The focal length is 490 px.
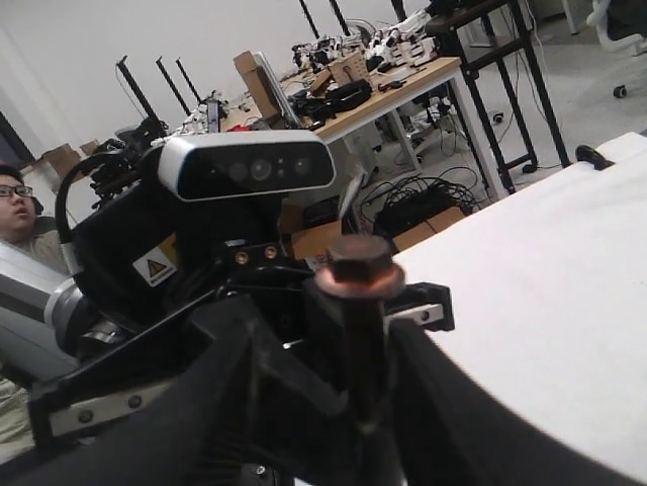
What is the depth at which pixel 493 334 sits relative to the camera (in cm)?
49.9

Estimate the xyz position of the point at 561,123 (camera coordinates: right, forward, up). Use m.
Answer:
(1.291, 2.711, 0.534)

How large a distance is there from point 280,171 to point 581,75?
11.599 feet

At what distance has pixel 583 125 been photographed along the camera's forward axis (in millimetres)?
2561

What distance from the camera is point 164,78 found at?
3706 millimetres

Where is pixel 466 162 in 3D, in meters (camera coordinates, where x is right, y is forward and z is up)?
(0.769, 2.682, 0.317)

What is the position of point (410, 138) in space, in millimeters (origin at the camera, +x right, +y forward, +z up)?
(581, 3334, 559)

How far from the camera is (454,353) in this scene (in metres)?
0.500

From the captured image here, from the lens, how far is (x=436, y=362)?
95mm

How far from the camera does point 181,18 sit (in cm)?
359.1

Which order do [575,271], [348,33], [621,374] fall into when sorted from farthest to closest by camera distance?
[348,33] → [575,271] → [621,374]

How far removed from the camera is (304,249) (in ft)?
6.586

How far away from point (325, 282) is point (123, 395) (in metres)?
0.097

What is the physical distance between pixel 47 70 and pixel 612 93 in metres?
3.729

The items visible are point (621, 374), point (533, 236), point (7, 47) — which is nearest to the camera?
point (621, 374)

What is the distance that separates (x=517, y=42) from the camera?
1870 millimetres

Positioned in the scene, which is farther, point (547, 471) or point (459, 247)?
point (459, 247)

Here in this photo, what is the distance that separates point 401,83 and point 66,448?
5.665ft

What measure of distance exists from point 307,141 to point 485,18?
6.545 feet

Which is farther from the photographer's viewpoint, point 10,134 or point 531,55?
point 10,134

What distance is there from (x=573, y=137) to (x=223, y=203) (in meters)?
2.654

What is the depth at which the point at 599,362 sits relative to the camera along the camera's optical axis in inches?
16.35
